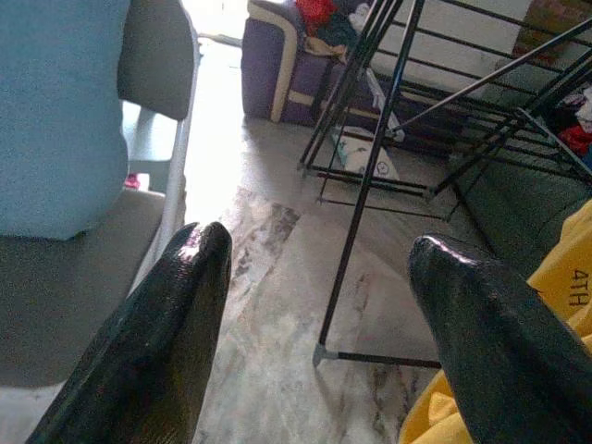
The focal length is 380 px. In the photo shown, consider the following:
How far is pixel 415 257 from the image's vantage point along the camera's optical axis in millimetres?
102

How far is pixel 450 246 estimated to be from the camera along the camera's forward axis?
3.46 inches

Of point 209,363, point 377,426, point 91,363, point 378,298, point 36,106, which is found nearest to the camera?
point 91,363

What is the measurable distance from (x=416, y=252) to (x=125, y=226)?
1.727 feet

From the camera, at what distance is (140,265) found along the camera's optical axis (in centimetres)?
50.3

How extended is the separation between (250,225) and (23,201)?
0.749 metres

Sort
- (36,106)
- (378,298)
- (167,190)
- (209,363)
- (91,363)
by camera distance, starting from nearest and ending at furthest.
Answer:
(91,363) < (209,363) < (36,106) < (167,190) < (378,298)

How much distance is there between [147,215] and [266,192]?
75.6 cm

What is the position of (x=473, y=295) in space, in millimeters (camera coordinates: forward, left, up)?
(71, -33, -14)

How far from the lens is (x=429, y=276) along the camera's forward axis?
9.2 cm

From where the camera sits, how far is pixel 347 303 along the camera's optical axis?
1028 mm

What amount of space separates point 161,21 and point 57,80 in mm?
144

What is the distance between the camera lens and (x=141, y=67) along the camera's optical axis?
18.47 inches

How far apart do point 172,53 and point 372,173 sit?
41.9 centimetres

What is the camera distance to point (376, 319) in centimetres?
101.4

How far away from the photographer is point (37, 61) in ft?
1.283

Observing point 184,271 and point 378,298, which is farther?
point 378,298

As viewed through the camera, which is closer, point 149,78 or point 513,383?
point 513,383

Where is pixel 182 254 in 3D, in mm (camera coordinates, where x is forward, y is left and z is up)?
(77, 24, -7)

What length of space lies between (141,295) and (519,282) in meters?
0.069

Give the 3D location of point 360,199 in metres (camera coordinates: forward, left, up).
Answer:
(0.754, -0.117, 0.041)

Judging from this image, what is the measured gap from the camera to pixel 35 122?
414 mm
